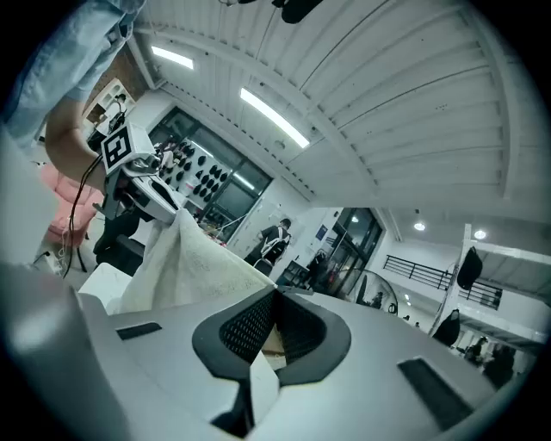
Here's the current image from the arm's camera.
the spot at (236, 135) distance from lens: 2.72 meters.
the spot at (315, 285) distance from lens: 4.07 meters.
the spot at (199, 221) distance from lens: 2.96 meters.
the spot at (259, 114) distance from lens: 1.96 meters.
the spot at (256, 151) distance from lens: 2.94 meters.
the spot at (278, 211) distance from lens: 2.91 meters.
the spot at (309, 187) depth value: 3.41 meters.
spatial distance the spot at (309, 187) to the spot at (259, 114): 2.14 meters.
